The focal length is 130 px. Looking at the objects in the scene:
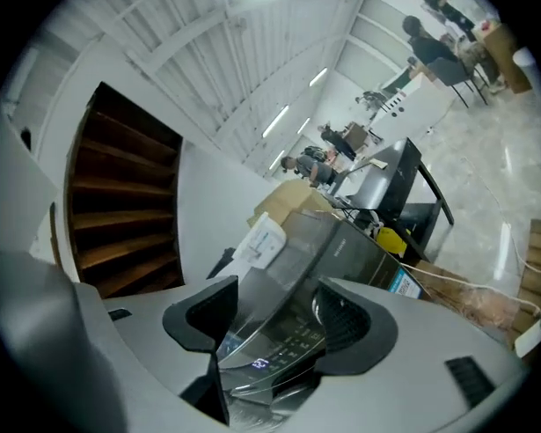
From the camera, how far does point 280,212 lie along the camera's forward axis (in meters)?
0.96

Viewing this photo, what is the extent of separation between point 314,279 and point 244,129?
3532 millimetres

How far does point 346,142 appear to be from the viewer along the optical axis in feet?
10.81

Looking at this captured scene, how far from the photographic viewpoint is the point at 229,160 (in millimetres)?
1877

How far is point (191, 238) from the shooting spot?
1.59 meters

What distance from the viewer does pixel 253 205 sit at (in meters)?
1.72

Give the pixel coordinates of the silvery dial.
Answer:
(255, 401)

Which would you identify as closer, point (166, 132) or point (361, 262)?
point (361, 262)

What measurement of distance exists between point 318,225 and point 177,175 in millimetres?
1879

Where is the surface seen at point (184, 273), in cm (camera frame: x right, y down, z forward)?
(-120.5, 79.6, 159.4)

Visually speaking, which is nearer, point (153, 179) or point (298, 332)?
point (298, 332)

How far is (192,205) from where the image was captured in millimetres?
1573

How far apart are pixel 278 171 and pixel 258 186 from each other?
352.1 centimetres

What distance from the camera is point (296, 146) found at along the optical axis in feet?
15.90

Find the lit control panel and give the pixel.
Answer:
(286,337)

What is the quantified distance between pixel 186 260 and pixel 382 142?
182.28 inches

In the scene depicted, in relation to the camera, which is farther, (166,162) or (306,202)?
(166,162)

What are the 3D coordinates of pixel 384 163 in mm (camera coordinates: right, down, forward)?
(678, -314, 600)

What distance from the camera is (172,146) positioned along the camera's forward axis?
1.43 metres
